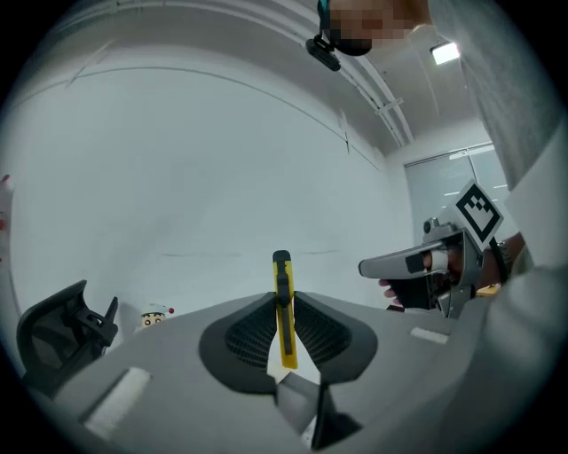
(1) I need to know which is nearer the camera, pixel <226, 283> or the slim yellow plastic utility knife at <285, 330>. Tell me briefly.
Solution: It's the slim yellow plastic utility knife at <285, 330>.
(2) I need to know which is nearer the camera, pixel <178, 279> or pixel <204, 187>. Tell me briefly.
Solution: It's pixel <178, 279>.
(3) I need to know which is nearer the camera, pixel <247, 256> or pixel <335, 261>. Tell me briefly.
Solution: It's pixel <247, 256>.
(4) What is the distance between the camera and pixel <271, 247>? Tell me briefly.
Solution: Depth: 66.7 centimetres.
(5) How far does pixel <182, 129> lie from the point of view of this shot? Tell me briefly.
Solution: 46.4 centimetres or so.
